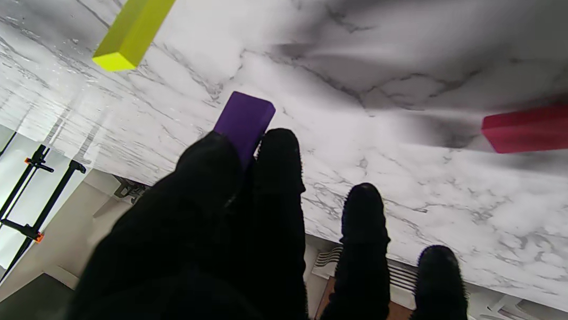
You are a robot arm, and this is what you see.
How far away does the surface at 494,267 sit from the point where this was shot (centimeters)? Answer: approximately 31.2 centimeters
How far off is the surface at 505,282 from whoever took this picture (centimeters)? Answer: approximately 35.7 centimeters
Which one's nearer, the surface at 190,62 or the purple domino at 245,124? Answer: the purple domino at 245,124
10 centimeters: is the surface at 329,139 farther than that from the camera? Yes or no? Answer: yes
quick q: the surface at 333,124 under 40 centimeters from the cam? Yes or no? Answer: yes
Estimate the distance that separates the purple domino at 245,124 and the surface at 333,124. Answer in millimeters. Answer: approximately 68 millimeters
